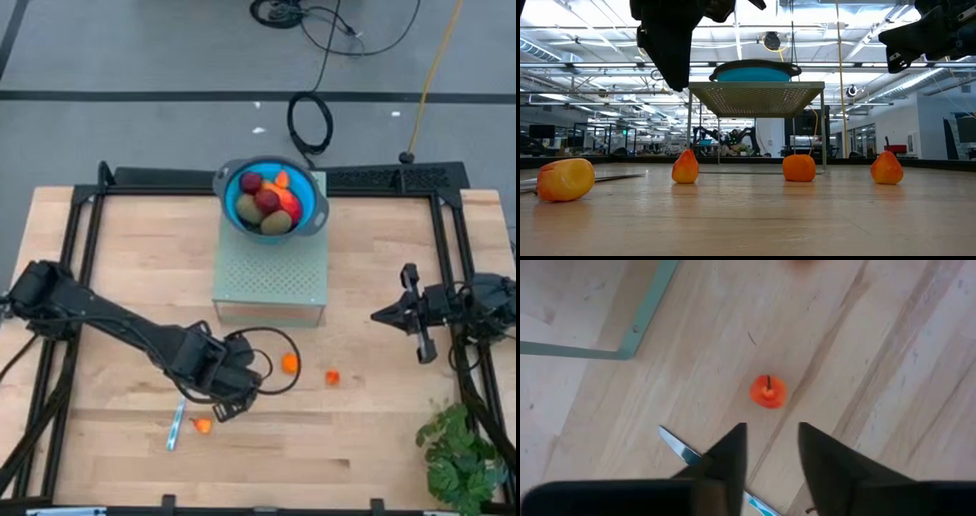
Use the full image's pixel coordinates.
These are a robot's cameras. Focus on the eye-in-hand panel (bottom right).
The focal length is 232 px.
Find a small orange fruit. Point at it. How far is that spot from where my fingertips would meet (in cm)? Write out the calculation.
Where the fingertips would meet: pixel (771, 430), depth ~ 11.0 cm
Small orange fruit: pixel (769, 393), depth ~ 18.5 cm
Forward = object depth - fingertip depth = 18.5 - 11.0 = 7.5 cm
Right of the fingertips ~ 0.5 cm
Down from the fingertips ~ -1.7 cm
Straight-line distance = sqrt(forward**2 + right**2 + down**2) = sqrt(7.5**2 + 0.5**2 + (-1.7)**2) = 7.7 cm
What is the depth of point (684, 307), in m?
0.210
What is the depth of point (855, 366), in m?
0.203
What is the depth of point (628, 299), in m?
0.214
